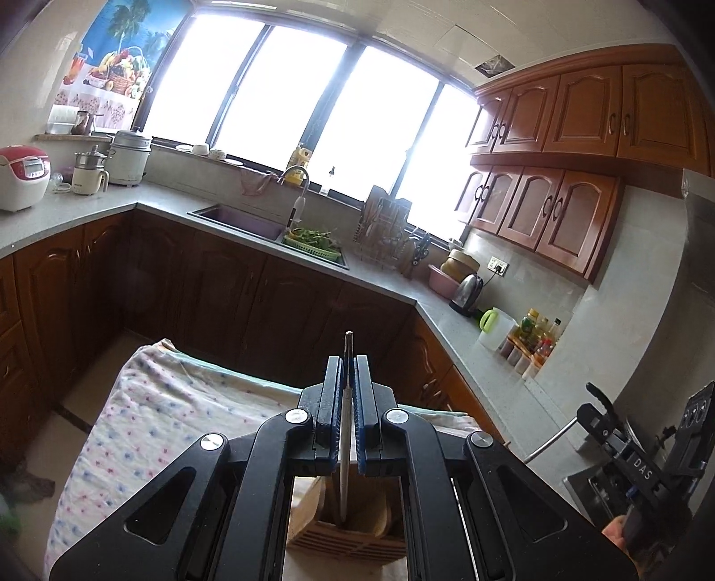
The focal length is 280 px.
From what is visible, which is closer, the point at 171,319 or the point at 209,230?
the point at 209,230

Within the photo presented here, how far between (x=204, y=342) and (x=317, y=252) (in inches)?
28.82

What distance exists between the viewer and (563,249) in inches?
31.64

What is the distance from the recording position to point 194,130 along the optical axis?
146.7cm

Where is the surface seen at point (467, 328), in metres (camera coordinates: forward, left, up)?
(1.200, -0.579, -0.166)

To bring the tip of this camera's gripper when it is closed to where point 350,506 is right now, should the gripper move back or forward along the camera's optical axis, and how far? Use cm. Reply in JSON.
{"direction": "forward", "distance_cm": 11.0}

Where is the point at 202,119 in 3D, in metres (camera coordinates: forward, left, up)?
(1.447, 0.982, 1.200)

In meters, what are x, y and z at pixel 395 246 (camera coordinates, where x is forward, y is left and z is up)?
(1.554, -0.294, 0.269)

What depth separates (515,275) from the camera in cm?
136.8

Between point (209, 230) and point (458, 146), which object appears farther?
point (458, 146)

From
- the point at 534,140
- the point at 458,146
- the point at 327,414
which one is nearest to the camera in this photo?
the point at 327,414

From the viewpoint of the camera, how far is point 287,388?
493 millimetres

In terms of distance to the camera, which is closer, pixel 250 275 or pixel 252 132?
pixel 250 275

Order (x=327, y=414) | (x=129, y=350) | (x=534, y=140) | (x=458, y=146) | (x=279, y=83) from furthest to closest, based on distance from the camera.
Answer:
(x=458, y=146), (x=279, y=83), (x=129, y=350), (x=534, y=140), (x=327, y=414)

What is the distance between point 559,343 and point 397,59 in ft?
6.567

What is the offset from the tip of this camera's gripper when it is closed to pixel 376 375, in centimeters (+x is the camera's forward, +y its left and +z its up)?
(125.3, -16.6, -39.2)

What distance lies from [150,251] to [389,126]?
5.410 feet

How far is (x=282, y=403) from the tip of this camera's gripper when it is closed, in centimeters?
38.5

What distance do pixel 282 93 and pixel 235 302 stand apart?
141.7cm

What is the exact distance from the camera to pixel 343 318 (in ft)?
4.201

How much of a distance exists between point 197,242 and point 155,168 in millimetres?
901

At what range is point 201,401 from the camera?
385 mm

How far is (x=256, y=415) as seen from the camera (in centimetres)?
41.4

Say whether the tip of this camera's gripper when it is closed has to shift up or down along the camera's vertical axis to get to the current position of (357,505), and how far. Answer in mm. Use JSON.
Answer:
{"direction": "down", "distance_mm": 201}

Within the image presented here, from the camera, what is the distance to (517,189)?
1119mm

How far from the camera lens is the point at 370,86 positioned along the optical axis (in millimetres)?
1501

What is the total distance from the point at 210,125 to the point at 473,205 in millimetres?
1807
